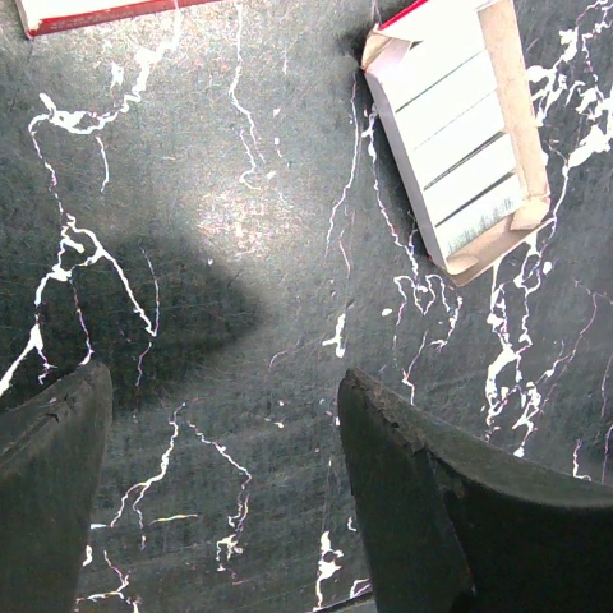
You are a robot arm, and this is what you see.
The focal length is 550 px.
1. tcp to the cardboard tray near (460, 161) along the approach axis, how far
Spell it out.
Sixty-one millimetres.
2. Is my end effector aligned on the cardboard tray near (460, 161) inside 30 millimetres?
No.
